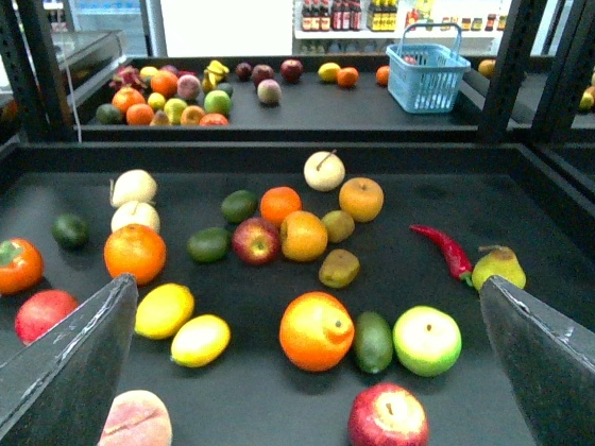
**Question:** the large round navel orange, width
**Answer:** Around 3.6 inches.

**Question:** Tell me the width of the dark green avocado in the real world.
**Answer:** Around 2.0 inches.

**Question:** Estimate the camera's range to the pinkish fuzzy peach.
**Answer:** Around 16.8 inches.

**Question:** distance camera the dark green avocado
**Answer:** Around 20.9 inches.

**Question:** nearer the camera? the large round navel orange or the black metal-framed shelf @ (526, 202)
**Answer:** The large round navel orange.

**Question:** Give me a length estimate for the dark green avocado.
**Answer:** Around 3.1 inches.

